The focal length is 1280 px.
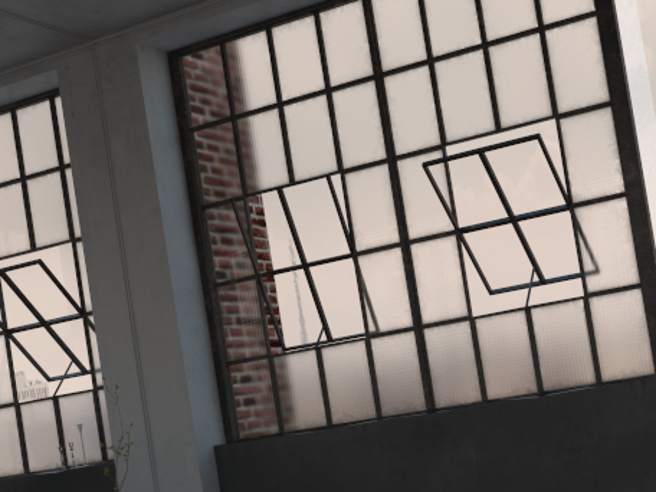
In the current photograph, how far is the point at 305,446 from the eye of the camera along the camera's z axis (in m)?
6.78

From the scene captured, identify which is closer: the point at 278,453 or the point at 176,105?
the point at 278,453

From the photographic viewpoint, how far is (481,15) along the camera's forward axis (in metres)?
6.59

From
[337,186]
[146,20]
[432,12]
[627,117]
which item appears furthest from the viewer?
[337,186]

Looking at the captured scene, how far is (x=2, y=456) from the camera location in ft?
26.2

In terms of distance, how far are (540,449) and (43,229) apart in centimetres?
345

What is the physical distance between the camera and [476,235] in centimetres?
658

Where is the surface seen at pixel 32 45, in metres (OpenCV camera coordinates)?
(-1.64, -1.11, 7.32)

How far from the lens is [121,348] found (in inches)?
283

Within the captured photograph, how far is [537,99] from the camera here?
253 inches

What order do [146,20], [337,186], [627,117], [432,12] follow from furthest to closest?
1. [337,186]
2. [146,20]
3. [432,12]
4. [627,117]

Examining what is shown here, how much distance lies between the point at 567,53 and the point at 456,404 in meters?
1.85

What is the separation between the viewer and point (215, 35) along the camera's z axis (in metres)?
7.31

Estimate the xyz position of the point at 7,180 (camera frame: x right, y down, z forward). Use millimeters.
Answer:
(-1974, -396, 8057)

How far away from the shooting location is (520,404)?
6.22m

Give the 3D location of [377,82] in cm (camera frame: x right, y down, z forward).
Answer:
(26, -85, 683)

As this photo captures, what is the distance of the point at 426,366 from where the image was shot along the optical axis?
6626mm

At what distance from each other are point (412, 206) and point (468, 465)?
4.57ft

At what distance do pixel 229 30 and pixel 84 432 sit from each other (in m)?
2.52

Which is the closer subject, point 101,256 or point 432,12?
point 432,12

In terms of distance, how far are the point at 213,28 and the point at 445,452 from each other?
2662 mm

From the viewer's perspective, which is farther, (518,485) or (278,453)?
(278,453)

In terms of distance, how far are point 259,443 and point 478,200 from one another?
5.89 feet
